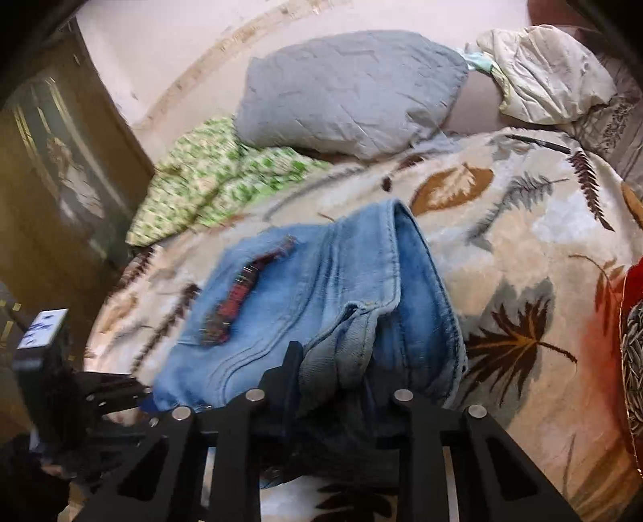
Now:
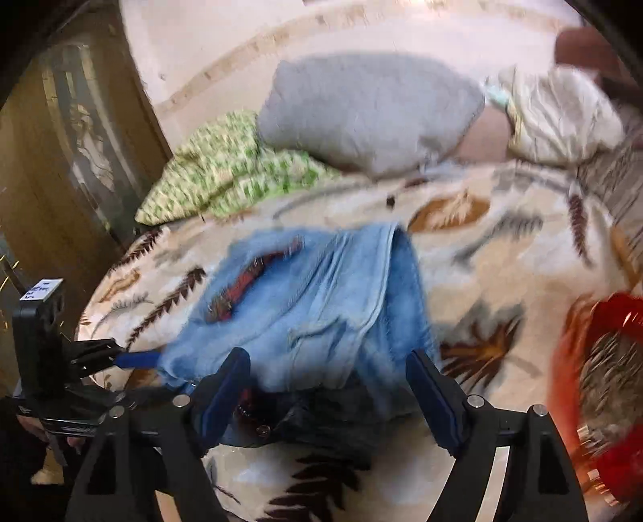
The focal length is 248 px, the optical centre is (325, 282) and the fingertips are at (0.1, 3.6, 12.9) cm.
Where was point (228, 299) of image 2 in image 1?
[222, 316]
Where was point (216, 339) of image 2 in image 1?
[218, 363]
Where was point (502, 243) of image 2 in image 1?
[514, 214]
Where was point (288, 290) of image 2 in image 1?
[290, 297]
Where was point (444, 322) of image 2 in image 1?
[469, 312]
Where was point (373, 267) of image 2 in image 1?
[379, 254]
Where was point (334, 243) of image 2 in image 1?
[331, 235]
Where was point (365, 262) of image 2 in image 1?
[369, 250]
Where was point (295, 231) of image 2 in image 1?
[287, 230]
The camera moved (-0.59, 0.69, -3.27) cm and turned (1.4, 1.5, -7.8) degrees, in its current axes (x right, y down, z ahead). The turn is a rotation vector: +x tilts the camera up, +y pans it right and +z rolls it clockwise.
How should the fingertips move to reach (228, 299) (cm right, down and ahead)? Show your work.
Match in image 1: (222, 316)
Lens distortion: too large to triangulate
Depth by eye ≈ 19.4 cm
Right of the camera ≈ -8.1 cm
Down from the camera ≈ 1.4 cm
From the fingertips = (right, down, depth) − fingertips = (-8.1, 1.4, 19.4) − (0.1, 3.6, 12.9) = (-8.2, -2.2, 6.5) cm
Between the fingers? no
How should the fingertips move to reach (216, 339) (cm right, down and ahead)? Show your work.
Match in image 1: (218, 363)
Lens distortion: too large to triangulate
Depth by eye ≈ 16.8 cm
Right of the camera ≈ -8.1 cm
Down from the camera ≈ 4.2 cm
From the fingertips = (right, down, depth) − fingertips = (-8.1, 4.2, 16.8) − (0.1, 3.6, 12.9) = (-8.2, 0.6, 3.9) cm
Between the fingers? no
